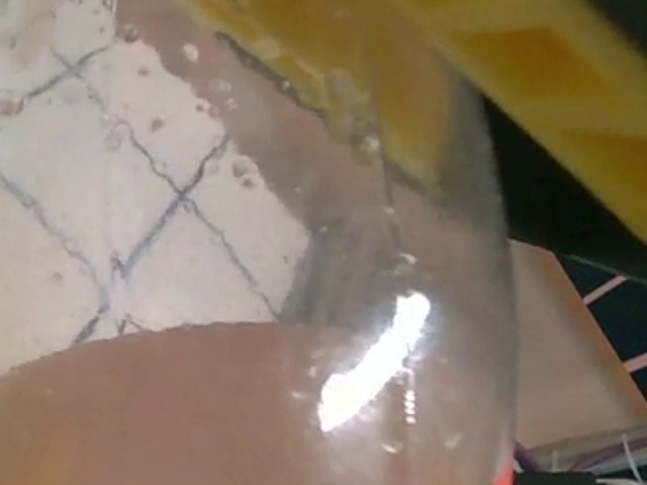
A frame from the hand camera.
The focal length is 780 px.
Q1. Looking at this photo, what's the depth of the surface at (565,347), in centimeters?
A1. 63.8 cm

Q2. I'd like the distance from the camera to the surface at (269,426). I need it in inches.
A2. 2.1 in

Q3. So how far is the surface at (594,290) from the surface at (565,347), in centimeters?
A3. 5.7 cm

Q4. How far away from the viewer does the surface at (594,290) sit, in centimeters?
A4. 60.6 cm

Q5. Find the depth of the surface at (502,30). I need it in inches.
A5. 2.0 in

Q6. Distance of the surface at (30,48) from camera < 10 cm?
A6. yes

